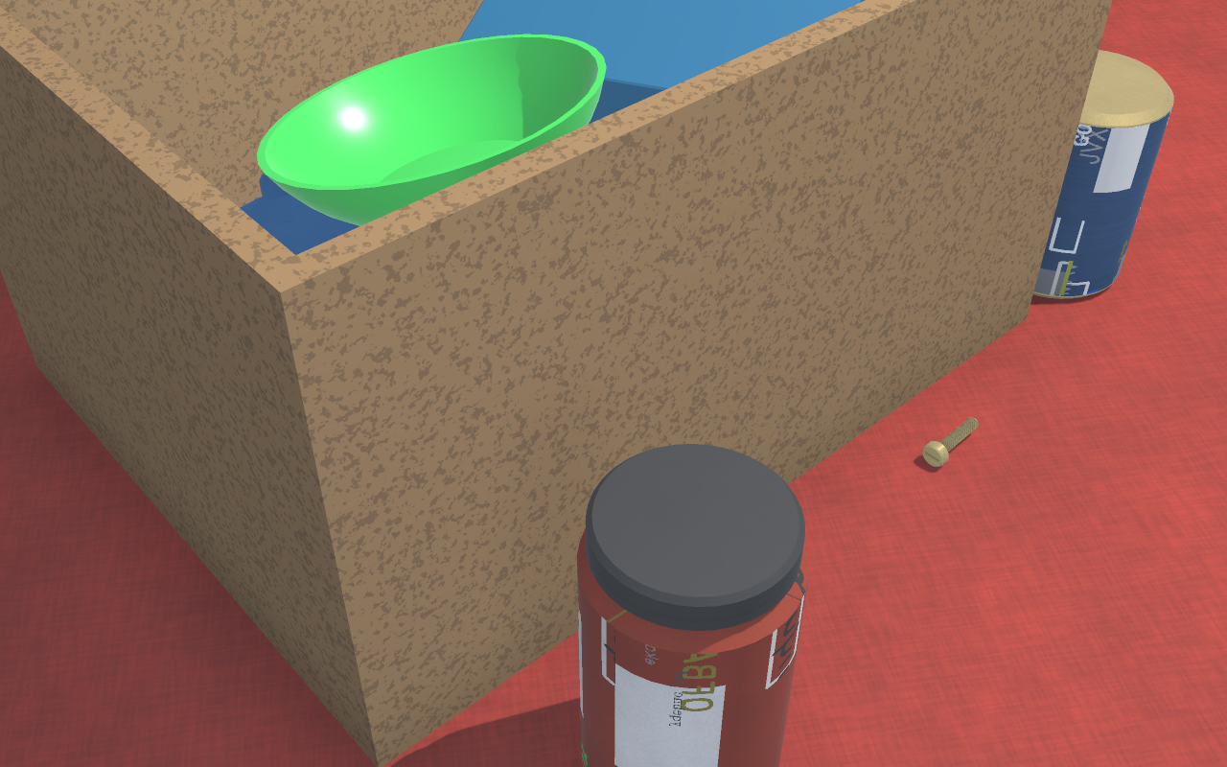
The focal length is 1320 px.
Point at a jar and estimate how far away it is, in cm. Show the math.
Pixel: (689, 611)
Opposite edges: (578, 605), (803, 605)
Apparent span = 803 - 578 = 225 px
Actual span ≈ 6.9 cm
Depth = focal length · actual span / apparent span = 1320 · 6.9 / 225 = 40.5 cm
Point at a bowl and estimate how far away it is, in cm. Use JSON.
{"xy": [429, 122], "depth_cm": 53.3}
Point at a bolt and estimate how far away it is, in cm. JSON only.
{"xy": [941, 448], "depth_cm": 59.5}
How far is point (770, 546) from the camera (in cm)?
39.2
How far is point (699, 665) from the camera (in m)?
0.391
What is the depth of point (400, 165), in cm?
52.3
